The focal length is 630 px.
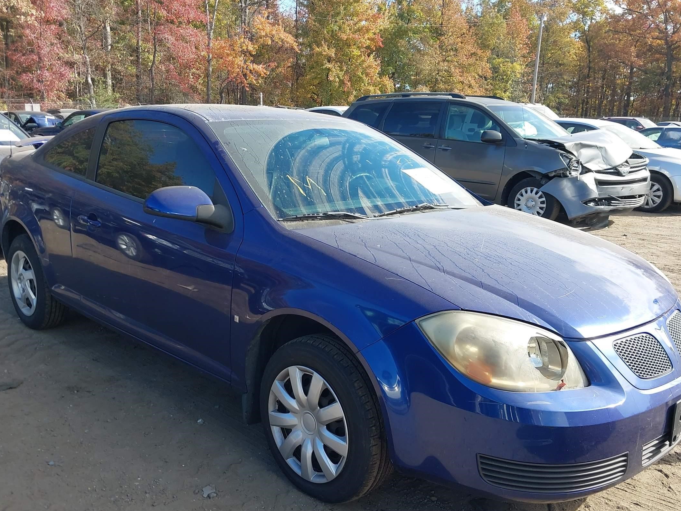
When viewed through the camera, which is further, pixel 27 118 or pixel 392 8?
pixel 392 8

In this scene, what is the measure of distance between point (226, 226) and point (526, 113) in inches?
307

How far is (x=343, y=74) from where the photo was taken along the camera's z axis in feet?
111

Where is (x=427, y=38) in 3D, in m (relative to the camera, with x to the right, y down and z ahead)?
(5.28, -13.14, 38.58)

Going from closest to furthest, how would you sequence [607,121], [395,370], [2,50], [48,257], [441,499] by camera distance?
[395,370] → [441,499] → [48,257] → [607,121] → [2,50]

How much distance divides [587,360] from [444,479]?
27.6 inches

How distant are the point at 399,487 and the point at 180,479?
103cm

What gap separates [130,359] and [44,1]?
104 feet

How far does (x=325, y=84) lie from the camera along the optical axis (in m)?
33.9

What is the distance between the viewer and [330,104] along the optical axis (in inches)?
1325

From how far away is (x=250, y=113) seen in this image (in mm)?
3803

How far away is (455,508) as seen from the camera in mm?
2798

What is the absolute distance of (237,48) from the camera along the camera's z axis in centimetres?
2902

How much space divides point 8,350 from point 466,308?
3431 mm

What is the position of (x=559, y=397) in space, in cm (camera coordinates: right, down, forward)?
(78, 51, 227)

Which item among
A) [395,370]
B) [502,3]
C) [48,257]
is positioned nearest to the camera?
[395,370]

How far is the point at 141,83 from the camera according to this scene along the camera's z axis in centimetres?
3466

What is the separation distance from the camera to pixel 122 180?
378 centimetres

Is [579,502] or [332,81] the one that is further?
[332,81]

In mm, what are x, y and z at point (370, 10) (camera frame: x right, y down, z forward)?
(1576, -13051, 33761)

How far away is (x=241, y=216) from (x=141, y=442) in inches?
50.8

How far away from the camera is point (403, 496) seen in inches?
113

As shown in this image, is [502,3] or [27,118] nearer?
[27,118]
